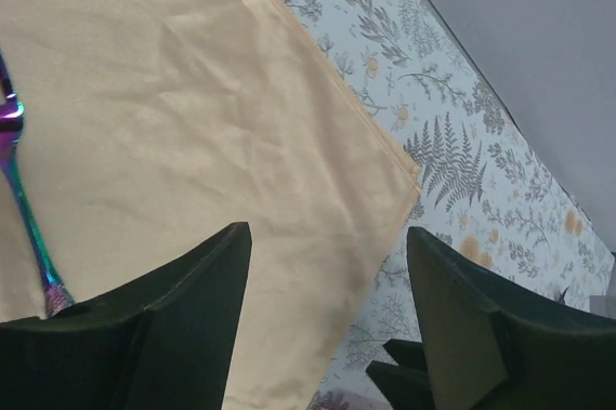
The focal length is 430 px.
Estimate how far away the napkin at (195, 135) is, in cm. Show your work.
Actual size ≈ 22.1 cm
Endpoints: (51, 253), (311, 41)
Size in pixels = sqrt((311 - 51)^2 + (253 - 41)^2) = 335 px
Depth = focal length * actual size / size in pixels = 430 * 22.1 / 335 = 28.4 cm
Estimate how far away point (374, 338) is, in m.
0.395
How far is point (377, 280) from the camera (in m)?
0.392
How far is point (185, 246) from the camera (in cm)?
27.3
